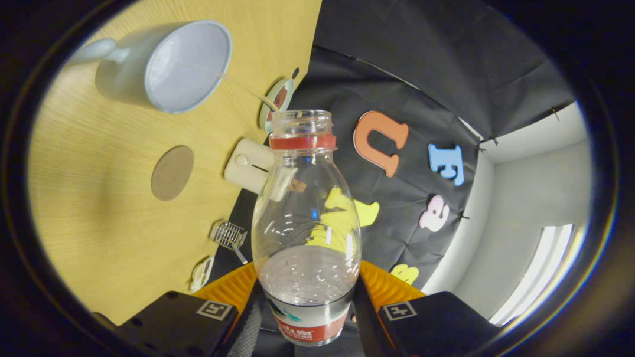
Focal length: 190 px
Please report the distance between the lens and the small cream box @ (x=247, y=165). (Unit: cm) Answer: 42.5
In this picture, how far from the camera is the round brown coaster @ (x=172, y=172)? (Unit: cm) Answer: 27.7
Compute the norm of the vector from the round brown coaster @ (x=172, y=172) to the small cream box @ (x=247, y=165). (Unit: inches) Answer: 7.0
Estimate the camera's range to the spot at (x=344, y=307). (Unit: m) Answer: 0.097
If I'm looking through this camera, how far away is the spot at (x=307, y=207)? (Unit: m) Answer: 0.091
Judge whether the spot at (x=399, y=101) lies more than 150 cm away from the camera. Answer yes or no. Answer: No.
